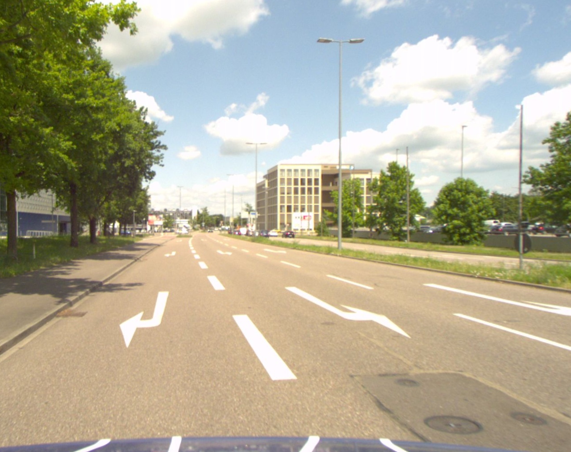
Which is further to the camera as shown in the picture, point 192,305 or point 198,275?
point 198,275

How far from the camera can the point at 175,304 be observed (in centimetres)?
890

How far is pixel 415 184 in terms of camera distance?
58.1 metres

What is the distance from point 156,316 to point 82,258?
15.0 meters

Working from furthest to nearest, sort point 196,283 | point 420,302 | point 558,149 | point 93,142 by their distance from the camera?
point 558,149 > point 93,142 > point 196,283 > point 420,302

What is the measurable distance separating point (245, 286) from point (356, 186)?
209 feet

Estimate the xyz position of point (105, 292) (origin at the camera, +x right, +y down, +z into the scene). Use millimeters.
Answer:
(-5128, 1872, 10565)

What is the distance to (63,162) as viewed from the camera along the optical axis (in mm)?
15092

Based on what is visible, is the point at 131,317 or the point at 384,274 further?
the point at 384,274

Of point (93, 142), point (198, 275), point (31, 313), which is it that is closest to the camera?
point (31, 313)

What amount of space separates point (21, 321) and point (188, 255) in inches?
787

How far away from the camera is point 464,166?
185 ft

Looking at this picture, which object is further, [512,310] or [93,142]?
[93,142]

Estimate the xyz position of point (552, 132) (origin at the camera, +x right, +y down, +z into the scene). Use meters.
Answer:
(17.55, -6.46, 34.64)

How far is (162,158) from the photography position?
122ft

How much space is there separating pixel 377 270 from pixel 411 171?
4434 centimetres

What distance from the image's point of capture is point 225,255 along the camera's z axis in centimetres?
2506

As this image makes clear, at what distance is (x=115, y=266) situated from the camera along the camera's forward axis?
16.8 metres

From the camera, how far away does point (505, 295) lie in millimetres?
10974

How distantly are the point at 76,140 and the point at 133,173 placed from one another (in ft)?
29.9

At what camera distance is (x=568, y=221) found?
32683 mm

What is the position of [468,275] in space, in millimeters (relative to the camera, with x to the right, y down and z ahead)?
(4917, 1441, 13554)

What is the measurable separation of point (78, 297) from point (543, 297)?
412 inches
